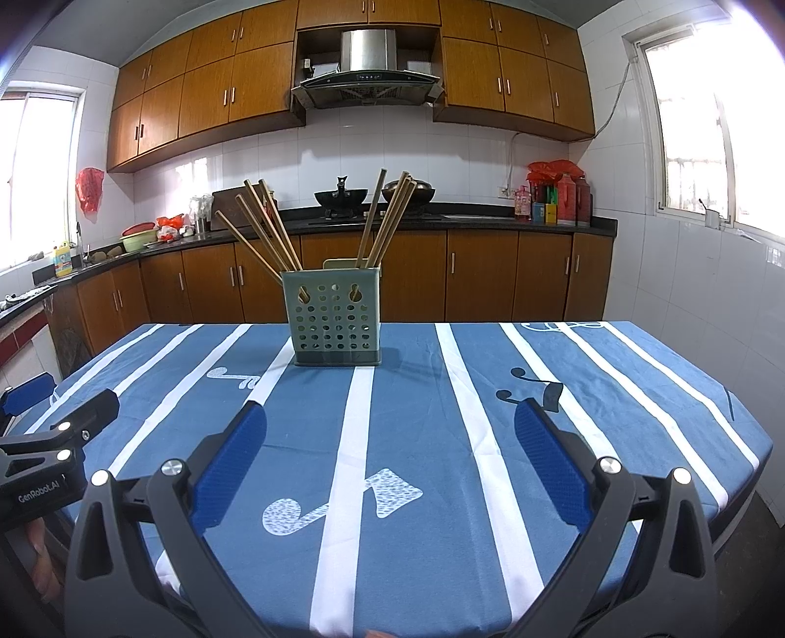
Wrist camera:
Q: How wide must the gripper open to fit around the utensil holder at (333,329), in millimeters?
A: Approx. 128 mm.
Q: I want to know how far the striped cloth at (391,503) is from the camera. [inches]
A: Approx. 9 in.
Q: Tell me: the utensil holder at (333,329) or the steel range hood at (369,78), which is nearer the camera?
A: The utensil holder.
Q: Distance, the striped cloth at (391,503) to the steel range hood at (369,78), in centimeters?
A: Approx. 183 cm.
